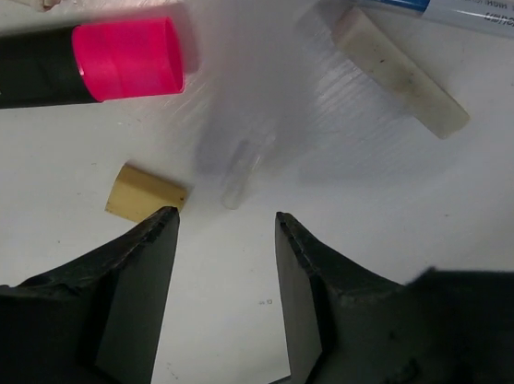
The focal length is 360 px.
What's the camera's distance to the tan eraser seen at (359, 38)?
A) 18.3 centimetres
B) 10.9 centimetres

B) 10.9 centimetres

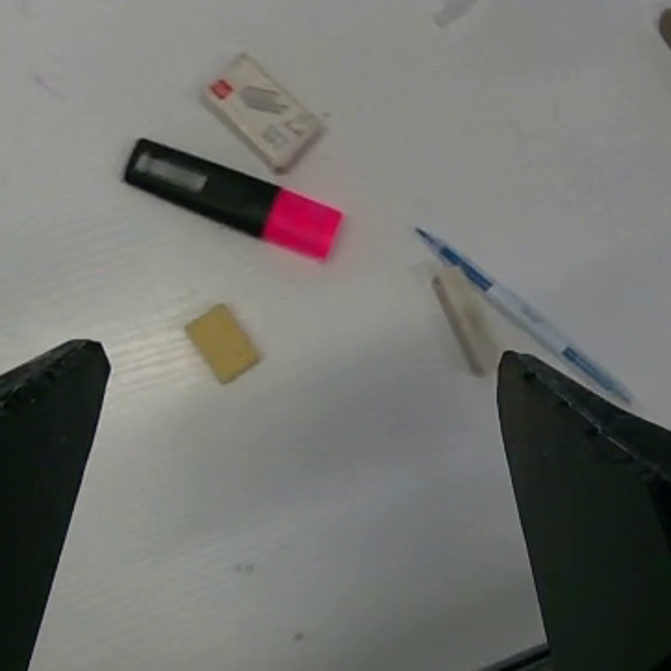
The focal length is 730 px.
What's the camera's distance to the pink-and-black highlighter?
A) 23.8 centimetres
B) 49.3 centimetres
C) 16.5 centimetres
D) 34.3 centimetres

D) 34.3 centimetres

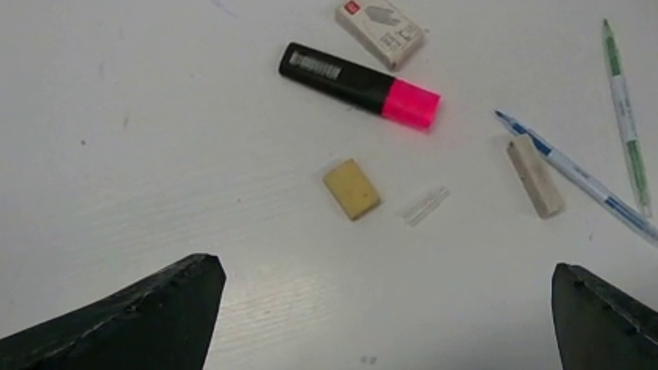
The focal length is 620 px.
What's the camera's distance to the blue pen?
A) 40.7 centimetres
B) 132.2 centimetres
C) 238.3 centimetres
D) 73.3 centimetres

A) 40.7 centimetres

